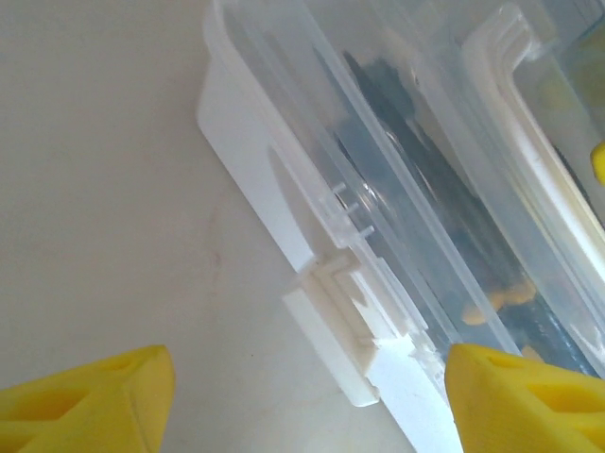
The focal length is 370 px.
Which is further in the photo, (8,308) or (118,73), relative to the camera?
(118,73)

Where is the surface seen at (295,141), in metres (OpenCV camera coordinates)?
(-0.003, -0.031, 0.136)

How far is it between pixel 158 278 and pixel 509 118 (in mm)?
155

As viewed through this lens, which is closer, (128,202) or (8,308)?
(8,308)

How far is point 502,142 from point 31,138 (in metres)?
0.190

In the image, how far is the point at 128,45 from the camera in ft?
0.636

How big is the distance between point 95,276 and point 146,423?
0.103 meters

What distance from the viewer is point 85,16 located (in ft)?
0.616

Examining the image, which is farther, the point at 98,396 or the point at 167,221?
the point at 167,221

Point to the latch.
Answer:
[346, 353]

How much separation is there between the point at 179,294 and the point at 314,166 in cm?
9.2

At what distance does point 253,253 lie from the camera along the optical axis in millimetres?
197

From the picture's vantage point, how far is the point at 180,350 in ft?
0.558

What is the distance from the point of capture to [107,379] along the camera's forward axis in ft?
0.239

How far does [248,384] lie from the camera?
0.179 meters

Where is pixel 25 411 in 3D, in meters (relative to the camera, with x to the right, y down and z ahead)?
(-0.049, 0.033, 0.065)

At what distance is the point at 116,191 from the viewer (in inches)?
6.88

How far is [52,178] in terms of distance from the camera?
16.4 cm
